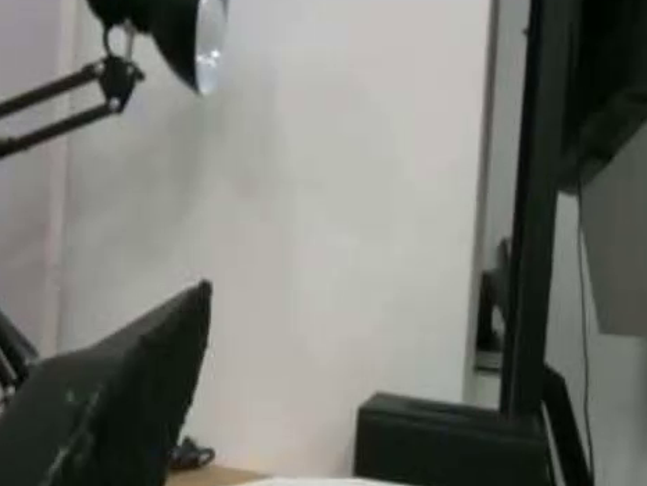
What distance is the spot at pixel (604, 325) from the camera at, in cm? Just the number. 203.2
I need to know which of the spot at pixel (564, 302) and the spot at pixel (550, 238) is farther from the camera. spot at pixel (564, 302)
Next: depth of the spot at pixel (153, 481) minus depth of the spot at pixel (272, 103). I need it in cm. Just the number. -79.1
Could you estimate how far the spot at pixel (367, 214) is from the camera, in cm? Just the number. 85.8
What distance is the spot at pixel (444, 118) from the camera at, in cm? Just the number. 83.8
